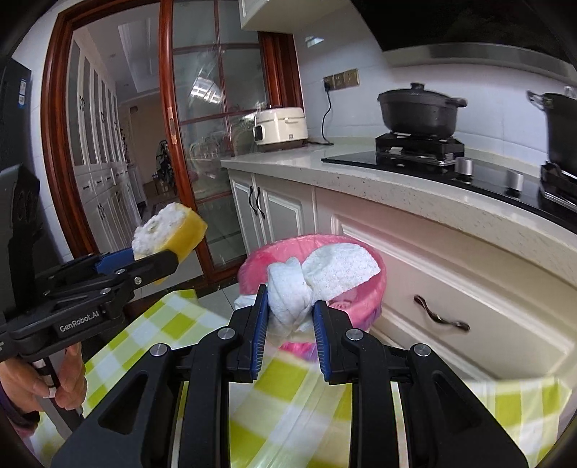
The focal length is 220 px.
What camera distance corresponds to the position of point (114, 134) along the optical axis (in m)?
2.044

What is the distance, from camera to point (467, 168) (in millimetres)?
271

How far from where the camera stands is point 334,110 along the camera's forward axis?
1.064 metres

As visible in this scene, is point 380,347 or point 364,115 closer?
point 380,347

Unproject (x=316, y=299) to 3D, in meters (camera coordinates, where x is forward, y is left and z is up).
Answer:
(0.108, -0.013, -0.031)

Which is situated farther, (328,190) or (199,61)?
(199,61)

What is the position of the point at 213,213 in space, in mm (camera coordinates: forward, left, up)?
(1362, 489, 158)

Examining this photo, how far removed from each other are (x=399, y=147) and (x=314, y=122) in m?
0.869

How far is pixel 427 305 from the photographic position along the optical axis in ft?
1.106

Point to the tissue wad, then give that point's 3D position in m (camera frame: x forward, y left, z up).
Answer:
[311, 281], at (0.109, -0.010, -0.022)

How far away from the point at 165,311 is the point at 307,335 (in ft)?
1.309

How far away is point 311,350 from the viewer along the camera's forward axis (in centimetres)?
27.5

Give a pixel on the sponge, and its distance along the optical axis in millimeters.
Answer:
[170,230], 152 millimeters

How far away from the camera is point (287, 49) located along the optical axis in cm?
107.8

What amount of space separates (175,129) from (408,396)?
4.413ft

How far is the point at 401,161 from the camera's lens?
44.8 cm

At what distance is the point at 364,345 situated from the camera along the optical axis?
72 mm

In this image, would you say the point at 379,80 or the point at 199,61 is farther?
the point at 199,61

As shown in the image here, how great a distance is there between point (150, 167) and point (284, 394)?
18.039 ft
